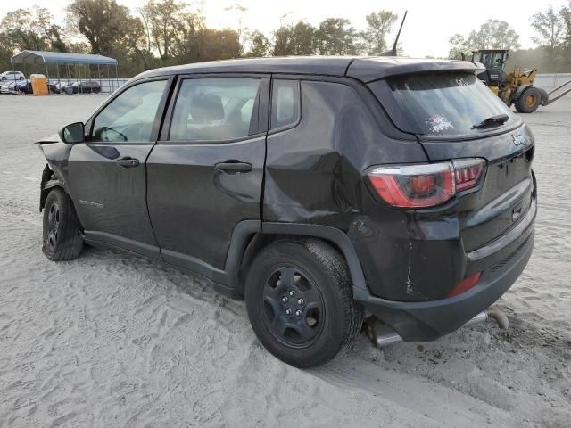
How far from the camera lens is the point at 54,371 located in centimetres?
275

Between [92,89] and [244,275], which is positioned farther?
[92,89]

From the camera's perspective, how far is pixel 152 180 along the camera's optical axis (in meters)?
3.28

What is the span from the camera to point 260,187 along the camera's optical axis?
8.71 feet

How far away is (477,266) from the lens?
2338 millimetres

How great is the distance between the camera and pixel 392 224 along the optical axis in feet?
7.32

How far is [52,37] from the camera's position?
6178cm

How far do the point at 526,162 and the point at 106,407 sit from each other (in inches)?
108

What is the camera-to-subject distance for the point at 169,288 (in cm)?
379

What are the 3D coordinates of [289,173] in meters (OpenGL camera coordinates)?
(0.02, 0.22, -2.54)

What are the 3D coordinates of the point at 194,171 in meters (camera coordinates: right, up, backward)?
(-0.57, 0.27, -2.98)

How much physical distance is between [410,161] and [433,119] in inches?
13.8

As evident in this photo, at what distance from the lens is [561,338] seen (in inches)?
119

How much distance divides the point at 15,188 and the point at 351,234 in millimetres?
6505

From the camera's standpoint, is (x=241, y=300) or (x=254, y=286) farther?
(x=241, y=300)

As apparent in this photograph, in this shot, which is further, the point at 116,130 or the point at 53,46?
the point at 53,46

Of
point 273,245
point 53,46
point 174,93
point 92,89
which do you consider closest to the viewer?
point 273,245

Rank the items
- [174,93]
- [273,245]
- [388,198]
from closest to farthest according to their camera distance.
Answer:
[388,198] → [273,245] → [174,93]

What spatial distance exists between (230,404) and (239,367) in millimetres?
301

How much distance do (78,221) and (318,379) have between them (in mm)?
2747

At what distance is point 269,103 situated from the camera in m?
2.73

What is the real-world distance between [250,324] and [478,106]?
1979 millimetres

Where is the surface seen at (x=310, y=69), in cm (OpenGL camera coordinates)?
(13, 79, -258)
